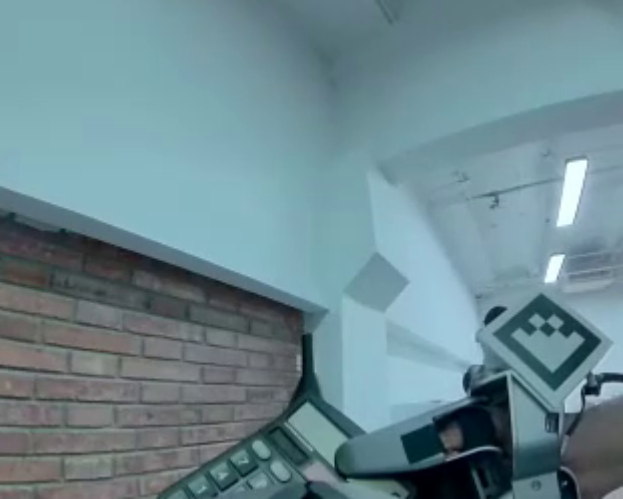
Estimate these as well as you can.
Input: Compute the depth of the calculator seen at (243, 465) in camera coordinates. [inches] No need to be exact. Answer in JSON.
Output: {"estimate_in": 7}
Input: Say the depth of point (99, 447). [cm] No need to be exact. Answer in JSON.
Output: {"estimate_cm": 48}
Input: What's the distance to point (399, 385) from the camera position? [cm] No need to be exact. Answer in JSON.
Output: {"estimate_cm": 196}
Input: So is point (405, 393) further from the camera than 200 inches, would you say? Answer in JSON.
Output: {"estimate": false}
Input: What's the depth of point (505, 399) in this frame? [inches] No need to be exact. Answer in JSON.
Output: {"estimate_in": 6}
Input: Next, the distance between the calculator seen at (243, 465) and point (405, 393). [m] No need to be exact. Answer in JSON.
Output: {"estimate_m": 2.21}
